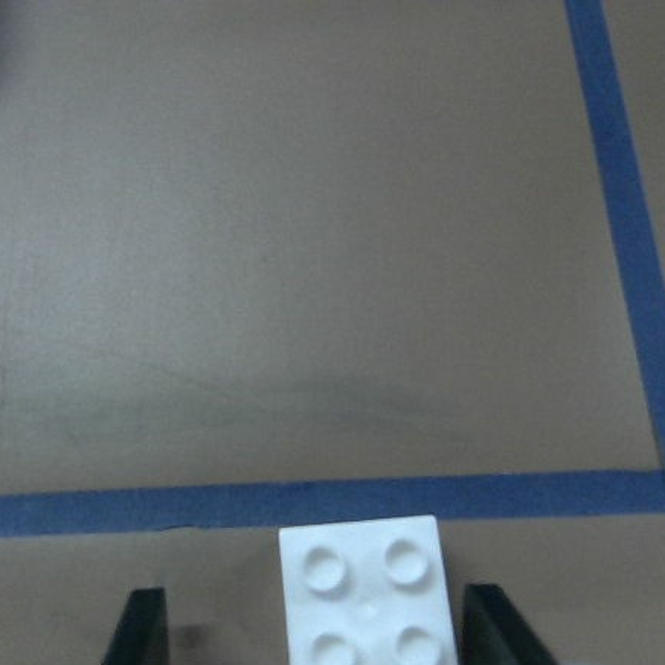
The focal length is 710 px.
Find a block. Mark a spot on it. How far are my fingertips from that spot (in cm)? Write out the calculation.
Where the fingertips would meet: pixel (314, 626), depth ≈ 16.0 cm
Block: pixel (368, 610), depth ≈ 13.8 cm
Forward = object depth - fingertip depth = 13.8 - 16.0 = -2.2 cm
Right of the fingertips ≈ 0.9 cm
Down from the fingertips ≈ -1.1 cm
Distance = √(forward² + right² + down²) = √((-2.2)² + 0.9² + (-1.1)²) = 2.6 cm
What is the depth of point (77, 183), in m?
0.194
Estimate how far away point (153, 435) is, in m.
0.171
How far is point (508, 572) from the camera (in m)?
0.156
